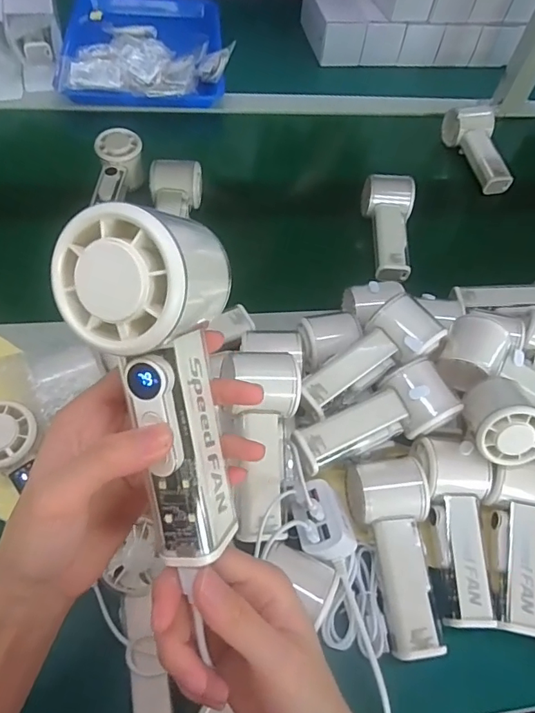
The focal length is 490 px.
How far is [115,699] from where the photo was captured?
372mm

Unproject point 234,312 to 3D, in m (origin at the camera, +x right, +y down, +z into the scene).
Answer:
(-0.035, -0.046, 0.516)

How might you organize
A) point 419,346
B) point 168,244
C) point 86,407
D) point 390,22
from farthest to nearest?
point 390,22
point 419,346
point 86,407
point 168,244

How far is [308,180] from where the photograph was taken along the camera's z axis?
1.179 meters

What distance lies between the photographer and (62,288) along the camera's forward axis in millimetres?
195

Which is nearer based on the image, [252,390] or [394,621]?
[252,390]

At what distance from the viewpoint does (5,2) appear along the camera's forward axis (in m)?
0.747

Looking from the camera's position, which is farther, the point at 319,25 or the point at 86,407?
the point at 319,25

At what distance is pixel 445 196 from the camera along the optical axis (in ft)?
3.134

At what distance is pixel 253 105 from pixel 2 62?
15.00 inches

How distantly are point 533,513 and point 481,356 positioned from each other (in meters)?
0.146

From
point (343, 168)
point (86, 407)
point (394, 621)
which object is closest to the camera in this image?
point (86, 407)

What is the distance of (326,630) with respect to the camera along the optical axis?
1.291ft

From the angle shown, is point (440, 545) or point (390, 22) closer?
point (440, 545)

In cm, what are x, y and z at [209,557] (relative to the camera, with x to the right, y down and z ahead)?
(-2.6, 8.8, 21.5)

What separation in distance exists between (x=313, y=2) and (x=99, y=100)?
1.442 ft

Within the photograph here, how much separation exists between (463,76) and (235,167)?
1.707ft

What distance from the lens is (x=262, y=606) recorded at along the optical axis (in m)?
0.233

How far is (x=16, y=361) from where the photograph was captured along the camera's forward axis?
1.429 feet

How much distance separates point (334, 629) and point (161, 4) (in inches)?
40.91

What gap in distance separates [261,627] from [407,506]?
22.7 centimetres

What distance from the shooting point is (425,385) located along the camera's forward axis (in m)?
0.424

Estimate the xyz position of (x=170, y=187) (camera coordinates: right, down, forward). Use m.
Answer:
(-0.120, -0.208, 0.603)
